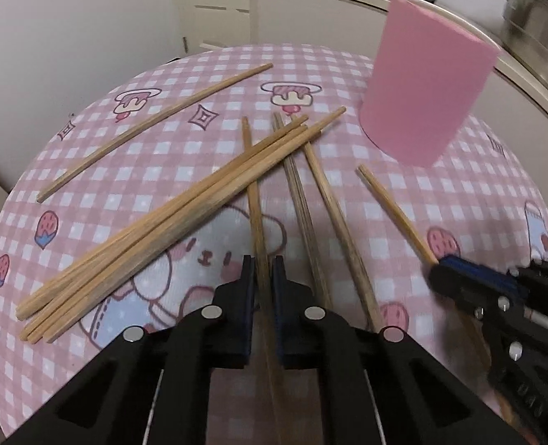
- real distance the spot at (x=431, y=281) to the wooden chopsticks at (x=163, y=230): 152 millimetres
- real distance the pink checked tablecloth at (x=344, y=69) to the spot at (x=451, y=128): 144 millimetres
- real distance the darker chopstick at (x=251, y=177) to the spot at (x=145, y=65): 1587 millimetres
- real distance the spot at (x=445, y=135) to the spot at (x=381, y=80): 59 millimetres
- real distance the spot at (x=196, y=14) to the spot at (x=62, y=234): 1449 millimetres
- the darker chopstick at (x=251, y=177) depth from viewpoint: 150 millimetres
